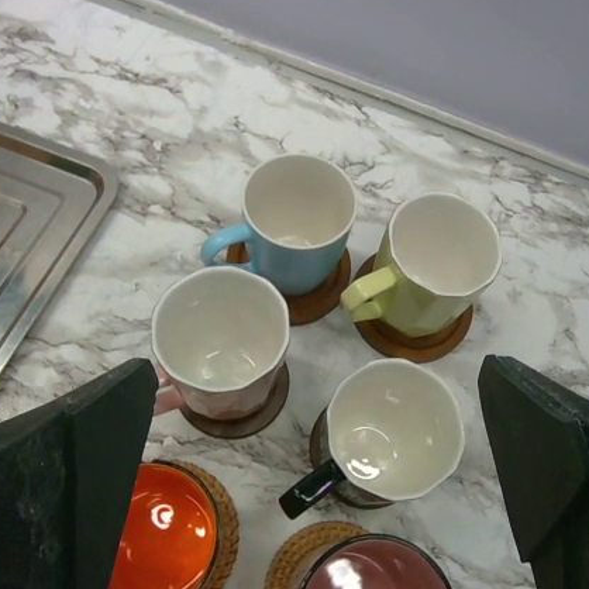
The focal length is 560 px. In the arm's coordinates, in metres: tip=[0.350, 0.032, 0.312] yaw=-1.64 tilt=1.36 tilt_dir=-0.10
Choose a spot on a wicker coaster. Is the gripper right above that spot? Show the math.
Wicker coaster: pixel (321, 534)
Going straight down, the gripper lands at: (268, 507)
Gap right in the image ≈ 0.039 m
Gap up in the image ≈ -0.018 m
Image right, in the arm's axes = (cos(yaw), sin(yaw)) = (cos(-1.64), sin(-1.64)) = (-0.069, -0.998)
Image up, in the arm's axes = (-sin(yaw), cos(yaw)) = (0.998, -0.069)
Move = gap right · image right + gap up · image up = 0.039 · (-0.069, -0.998) + (-0.018) · (0.998, -0.069) = (-0.021, -0.038) m
Goal = tip + move = (0.350, 0.032) + (-0.021, -0.038) = (0.329, -0.006) m
Distance to move = √((-0.021)² + (-0.038)²) = 0.043 m
Lined up (within 0.02 m)? 0.043 ≥ 0.02, so no
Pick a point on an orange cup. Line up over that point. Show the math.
Orange cup: pixel (168, 538)
Going straight down, the gripper lands at: (268, 507)
Gap right in the image ≈ -0.063 m
Gap up in the image ≈ -0.024 m
Image right, in the arm's axes = (cos(yaw), sin(yaw)) = (cos(-1.64), sin(-1.64)) = (-0.069, -0.998)
Image up, in the arm's axes = (-sin(yaw), cos(yaw)) = (0.998, -0.069)
Move = gap right · image right + gap up · image up = -0.063 · (-0.069, -0.998) + (-0.024) · (0.998, -0.069) = (-0.020, 0.065) m
Goal = tip + move = (0.350, 0.032) + (-0.020, 0.065) = (0.330, 0.097) m
Distance to move = √((-0.020)² + 0.065²) = 0.068 m
Lined up before the move (within 0.02 m)? 0.068 ≥ 0.02, so no
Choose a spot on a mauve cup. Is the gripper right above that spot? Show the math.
Mauve cup: pixel (372, 584)
Going straight down, the gripper lands at: (268, 507)
Gap right in the image ≈ 0.055 m
Gap up in the image ≈ -0.051 m
Image right, in the arm's axes = (cos(yaw), sin(yaw)) = (cos(-1.64), sin(-1.64)) = (-0.069, -0.998)
Image up, in the arm's axes = (-sin(yaw), cos(yaw)) = (0.998, -0.069)
Move = gap right · image right + gap up · image up = 0.055 · (-0.069, -0.998) + (-0.051) · (0.998, -0.069) = (-0.055, -0.051) m
Goal = tip + move = (0.350, 0.032) + (-0.055, -0.051) = (0.295, -0.019) m
Distance to move = √((-0.055)² + (-0.051)²) = 0.075 m
Lined up (within 0.02 m)? 0.075 ≥ 0.02, so no
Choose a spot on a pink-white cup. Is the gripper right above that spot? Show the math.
Pink-white cup: pixel (221, 320)
Going straight down, the gripper lands at: (268, 507)
Gap right in the image ≈ -0.041 m
Gap up in the image ≈ 0.115 m
Image right, in the arm's axes = (cos(yaw), sin(yaw)) = (cos(-1.64), sin(-1.64)) = (-0.069, -0.998)
Image up, in the arm's axes = (-sin(yaw), cos(yaw)) = (0.998, -0.069)
Move = gap right · image right + gap up · image up = -0.041 · (-0.069, -0.998) + 0.115 · (0.998, -0.069) = (0.118, 0.033) m
Goal = tip + move = (0.350, 0.032) + (0.118, 0.033) = (0.468, 0.065) m
Distance to move = √(0.118² + 0.033²) = 0.123 m
Lined up (within 0.02 m)? 0.123 ≥ 0.02, so no
